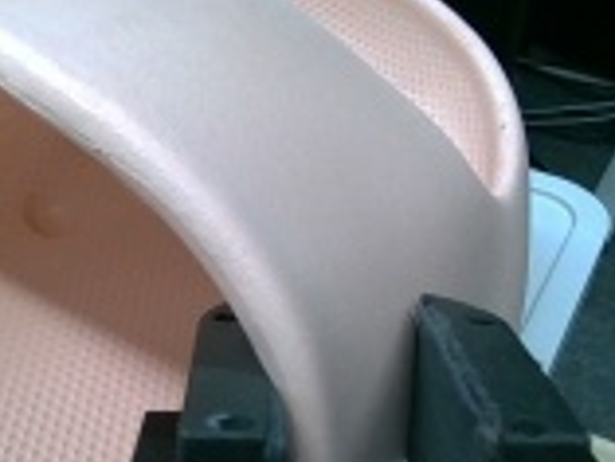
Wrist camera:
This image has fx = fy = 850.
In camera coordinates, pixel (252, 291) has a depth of 0.08 metres.
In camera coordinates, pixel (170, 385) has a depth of 0.16 metres.
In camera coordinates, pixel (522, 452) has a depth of 0.07 metres.
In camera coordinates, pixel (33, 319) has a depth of 0.17 metres.
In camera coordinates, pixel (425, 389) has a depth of 0.09 metres.
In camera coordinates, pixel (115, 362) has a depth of 0.17 metres.
